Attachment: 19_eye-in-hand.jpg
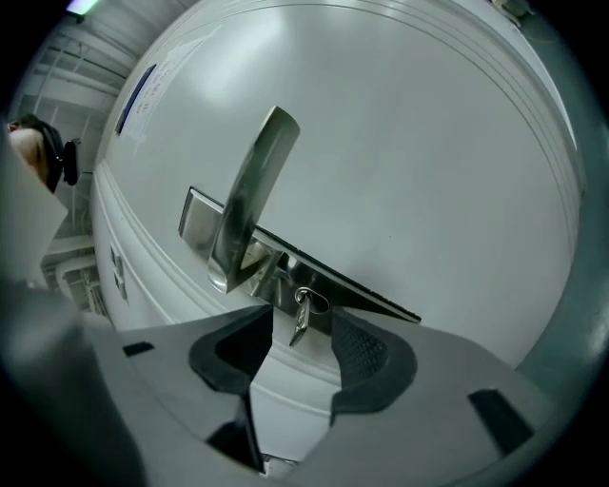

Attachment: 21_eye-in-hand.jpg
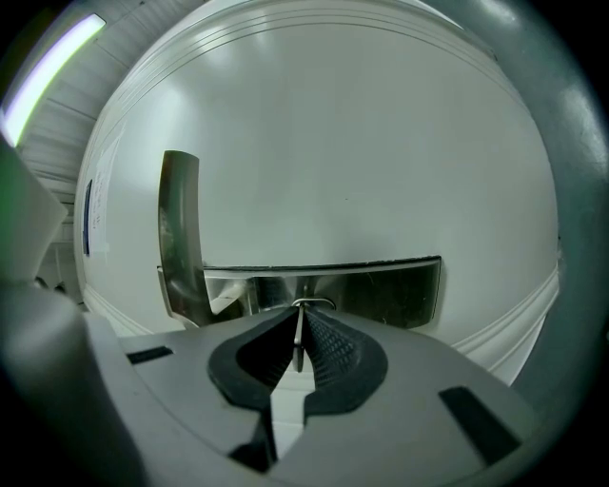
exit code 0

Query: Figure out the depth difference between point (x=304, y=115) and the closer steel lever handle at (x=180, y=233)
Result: The range offset of point (x=304, y=115) beyond the steel lever handle at (x=180, y=233) is 0.049 m.
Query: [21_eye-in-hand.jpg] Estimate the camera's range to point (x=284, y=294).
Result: The z-distance from the camera to point (x=284, y=294) is 0.117 m.
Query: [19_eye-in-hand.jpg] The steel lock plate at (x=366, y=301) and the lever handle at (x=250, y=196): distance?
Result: The vector from the steel lock plate at (x=366, y=301) to the lever handle at (x=250, y=196) has a length of 0.135 m.
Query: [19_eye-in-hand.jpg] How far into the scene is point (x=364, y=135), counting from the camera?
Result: Relative to the camera, point (x=364, y=135) sits at a depth of 0.114 m.
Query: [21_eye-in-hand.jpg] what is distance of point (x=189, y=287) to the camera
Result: Point (x=189, y=287) has a depth from the camera of 0.068 m.
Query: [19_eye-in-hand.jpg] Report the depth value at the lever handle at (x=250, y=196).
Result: The lever handle at (x=250, y=196) appears at a camera distance of 0.078 m.
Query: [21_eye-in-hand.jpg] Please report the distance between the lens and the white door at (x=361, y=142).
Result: Looking through the camera, the white door at (x=361, y=142) is about 0.111 m away.
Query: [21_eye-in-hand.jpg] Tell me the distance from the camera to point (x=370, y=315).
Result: The depth of point (x=370, y=315) is 0.112 m.
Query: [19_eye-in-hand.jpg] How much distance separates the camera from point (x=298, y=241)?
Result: Looking through the camera, point (x=298, y=241) is about 0.140 m away.
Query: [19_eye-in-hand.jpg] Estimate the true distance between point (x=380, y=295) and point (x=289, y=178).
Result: The actual distance between point (x=380, y=295) and point (x=289, y=178) is close to 0.148 m.
